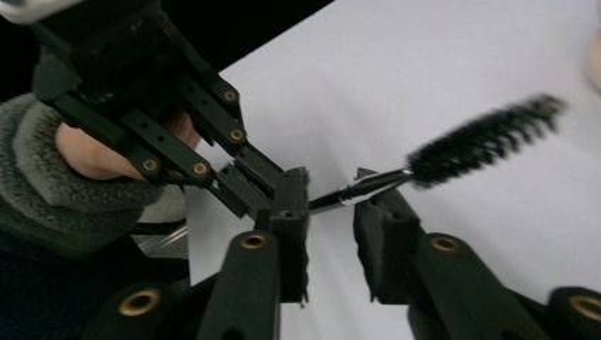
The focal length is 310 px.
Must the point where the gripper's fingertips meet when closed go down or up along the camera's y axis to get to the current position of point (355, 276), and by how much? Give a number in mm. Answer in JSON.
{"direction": "down", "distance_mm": 58}

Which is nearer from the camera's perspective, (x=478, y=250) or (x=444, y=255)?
(x=444, y=255)

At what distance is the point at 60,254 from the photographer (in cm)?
28.7

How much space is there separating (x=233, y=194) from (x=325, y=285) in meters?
0.087

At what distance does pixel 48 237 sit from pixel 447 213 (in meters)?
0.314

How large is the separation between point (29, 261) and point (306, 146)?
266mm

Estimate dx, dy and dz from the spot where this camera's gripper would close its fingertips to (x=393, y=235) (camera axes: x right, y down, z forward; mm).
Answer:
(12, 8, -43)

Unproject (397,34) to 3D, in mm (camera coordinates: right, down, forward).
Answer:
(106, -147, 334)

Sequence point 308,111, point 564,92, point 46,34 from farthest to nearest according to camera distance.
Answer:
point 308,111 → point 564,92 → point 46,34

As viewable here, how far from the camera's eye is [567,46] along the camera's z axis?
0.221 metres

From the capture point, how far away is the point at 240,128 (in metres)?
0.161

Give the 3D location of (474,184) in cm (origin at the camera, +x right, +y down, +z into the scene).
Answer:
(10.6, 0.9, 18.7)

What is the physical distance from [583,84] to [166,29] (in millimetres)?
255

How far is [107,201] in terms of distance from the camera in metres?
0.242

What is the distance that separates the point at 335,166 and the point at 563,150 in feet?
0.474

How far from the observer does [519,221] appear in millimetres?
163

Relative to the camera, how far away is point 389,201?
80 millimetres

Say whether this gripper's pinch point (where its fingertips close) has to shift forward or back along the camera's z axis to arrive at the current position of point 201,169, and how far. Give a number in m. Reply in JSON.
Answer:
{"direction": "forward", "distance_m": 0.036}

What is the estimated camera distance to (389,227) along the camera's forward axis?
0.228 feet

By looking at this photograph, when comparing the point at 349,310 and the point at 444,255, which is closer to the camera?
the point at 444,255

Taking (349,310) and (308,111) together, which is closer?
(349,310)

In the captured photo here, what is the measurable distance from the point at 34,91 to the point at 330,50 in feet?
1.010

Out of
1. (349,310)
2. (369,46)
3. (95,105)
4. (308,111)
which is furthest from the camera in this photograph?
(369,46)

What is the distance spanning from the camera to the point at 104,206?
0.803ft

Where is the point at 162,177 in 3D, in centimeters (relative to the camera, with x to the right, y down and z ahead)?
(-6.7, 0.4, 15.0)

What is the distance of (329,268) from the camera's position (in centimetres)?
19.6

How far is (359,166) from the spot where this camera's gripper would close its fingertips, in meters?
0.133
